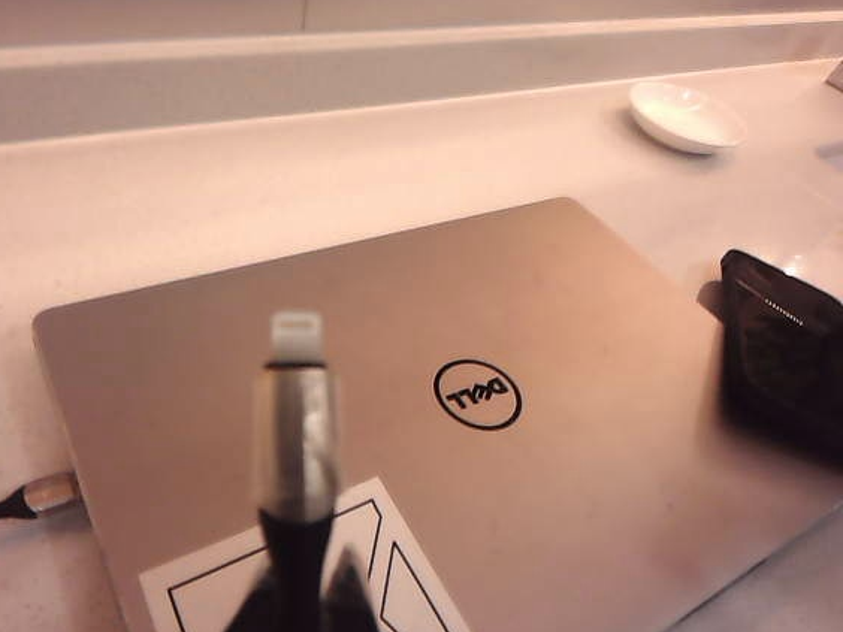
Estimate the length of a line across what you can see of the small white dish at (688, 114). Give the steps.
Physical size ≈ 9.8 cm
Opposite edges: (629, 90), (736, 144)
Apparent size = √((736 - 629)² + (144 - 90)²) = 120 px
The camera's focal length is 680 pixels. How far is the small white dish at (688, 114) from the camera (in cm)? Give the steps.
Distance from the camera = focal length × physical size / apparent size = 680 × 9.8 / 120 = 55.5 cm
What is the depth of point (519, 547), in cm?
25.2
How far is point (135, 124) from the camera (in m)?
0.436
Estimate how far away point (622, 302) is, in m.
0.369
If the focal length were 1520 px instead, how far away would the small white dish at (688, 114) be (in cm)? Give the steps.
Distance from the camera = focal length × physical size / apparent size = 1520 × 9.8 / 120 = 124.1 cm
